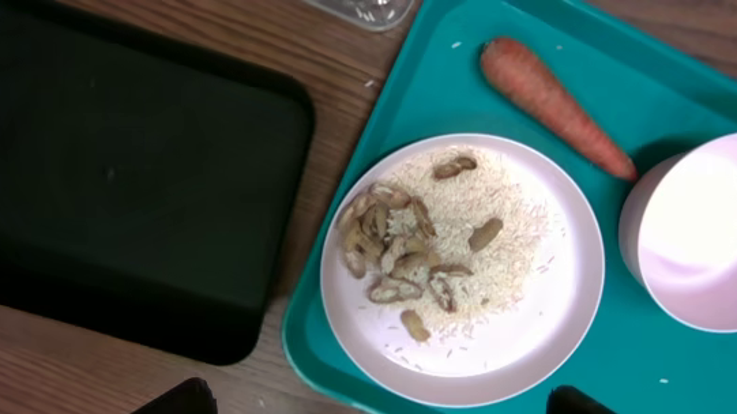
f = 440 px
### Relative move from jaws to the carrot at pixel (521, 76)?
(A) 8.2 cm right, 4.7 cm up and 20.7 cm forward
(B) 8.2 cm left, 4.7 cm down and 20.7 cm forward
(C) 8.2 cm left, 4.7 cm up and 20.7 cm forward
(D) 8.2 cm right, 4.7 cm down and 20.7 cm forward
A

### Say how far the tool tip is from the round plate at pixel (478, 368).
(A) 6.3 cm
(B) 9.8 cm
(C) 15.5 cm
(D) 24.3 cm
D

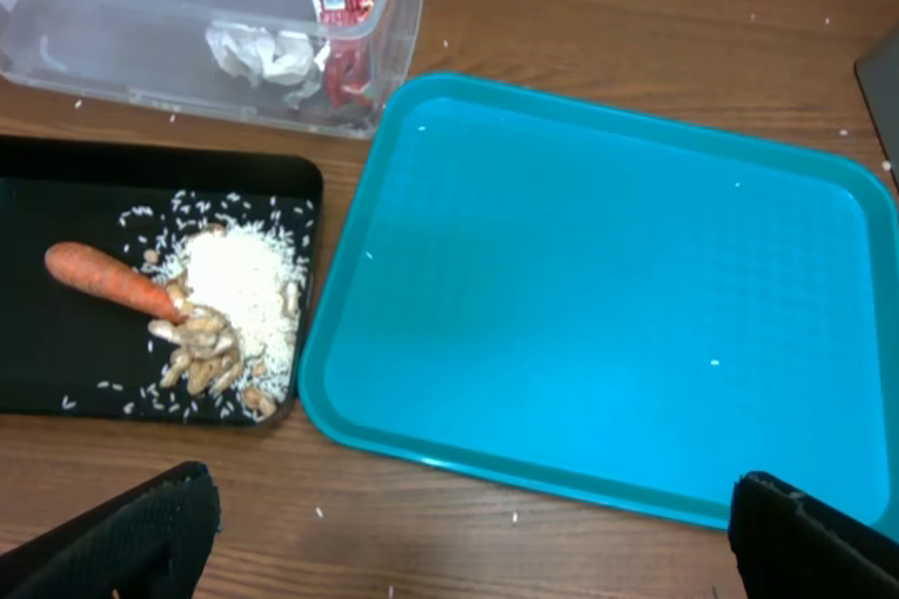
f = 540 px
### Say how far the tool tip is from the teal tray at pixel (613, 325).
(A) 30.4 cm
(B) 15.5 cm
(C) 7.9 cm
A

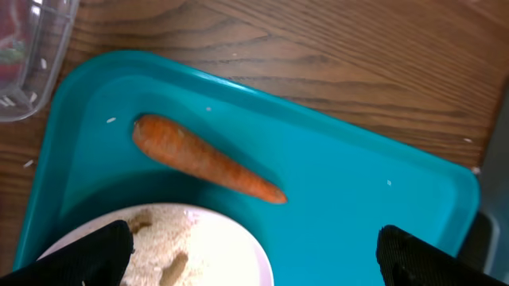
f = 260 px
### Say how far the tool tip is from the teal tray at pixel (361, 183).
(A) 18.8 cm
(B) 11.5 cm
A

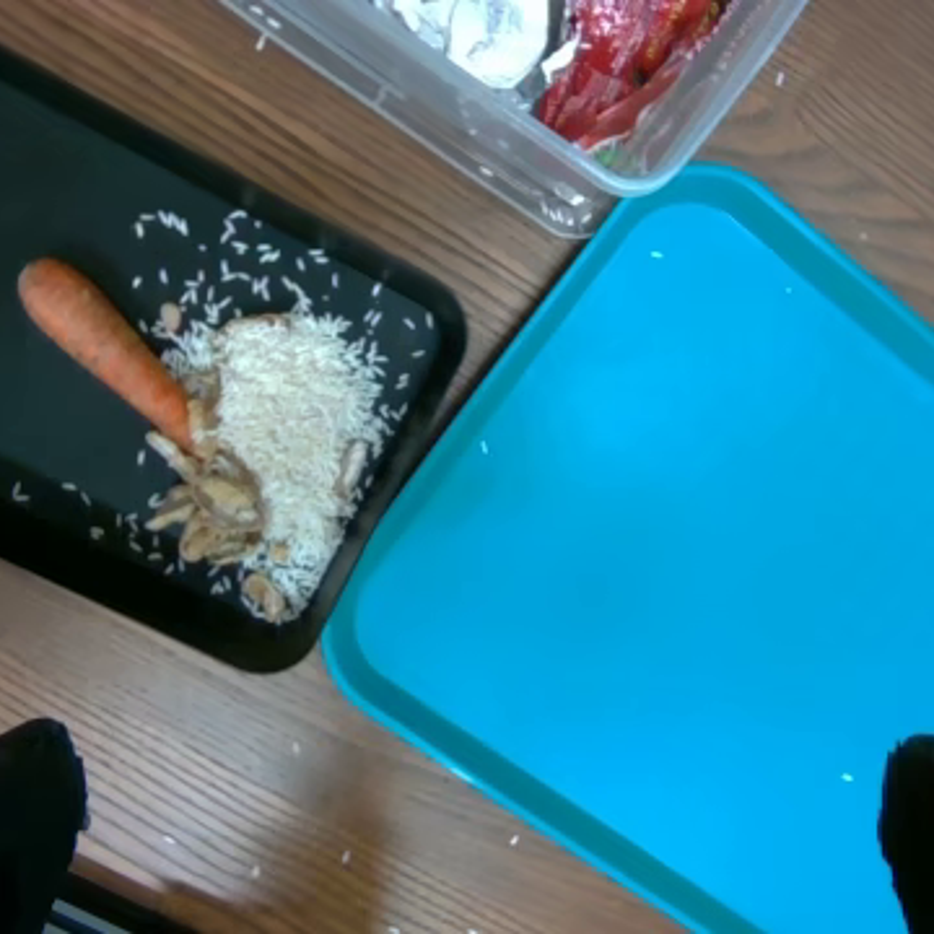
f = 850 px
### Say how far the tool tip is from the carrot.
(A) 6.7 cm
(B) 31.7 cm
(C) 14.6 cm
(D) 3.1 cm
B

